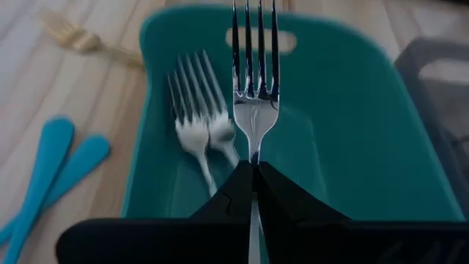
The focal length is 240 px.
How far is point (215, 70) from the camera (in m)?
0.17
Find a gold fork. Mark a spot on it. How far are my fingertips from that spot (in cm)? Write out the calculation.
Where the fingertips would meet: pixel (258, 175), depth ≈ 11.0 cm
Gold fork: pixel (72, 37), depth ≈ 21.0 cm
Ahead = object depth - fingertip depth = 21.0 - 11.0 = 10.0 cm
Right of the fingertips ≈ -15.7 cm
Down from the fingertips ≈ -10.6 cm
Straight-line distance = √(ahead² + right² + down²) = √(10.0² + (-15.7)² + (-10.6)²) = 21.4 cm
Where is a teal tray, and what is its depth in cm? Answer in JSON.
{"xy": [346, 143], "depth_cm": 16.8}
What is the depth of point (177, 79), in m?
0.16
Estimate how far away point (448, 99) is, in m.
0.25
